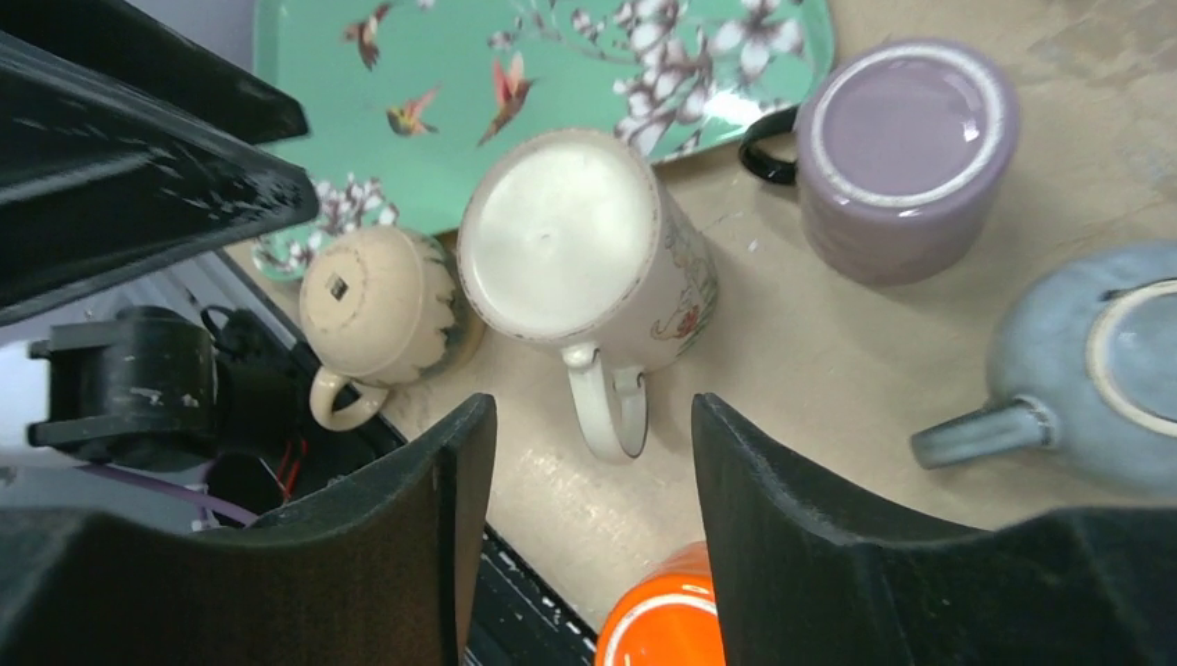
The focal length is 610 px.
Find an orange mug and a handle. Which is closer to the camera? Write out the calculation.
Orange mug: pixel (659, 632), depth: about 24.5 cm
Handle: pixel (615, 440), depth: about 27.4 cm
Compare the depths: 24.5 < 27.4
Closer to the camera: orange mug
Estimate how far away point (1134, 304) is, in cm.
20.1
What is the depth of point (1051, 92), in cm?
29.7
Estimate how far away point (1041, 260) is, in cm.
28.7
